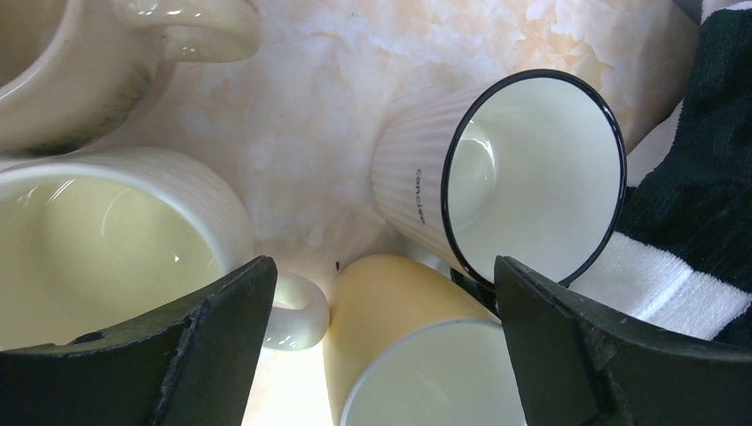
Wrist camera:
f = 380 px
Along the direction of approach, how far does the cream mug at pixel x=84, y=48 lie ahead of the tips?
2.3 cm
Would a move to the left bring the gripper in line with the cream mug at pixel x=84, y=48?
yep
